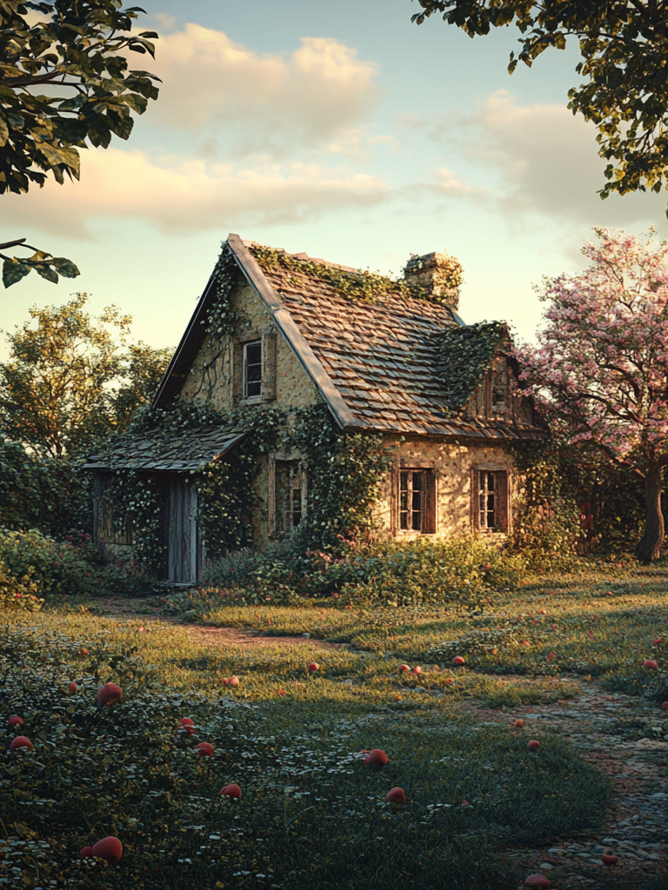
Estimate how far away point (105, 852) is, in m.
3.48
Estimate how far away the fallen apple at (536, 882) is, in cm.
351.0
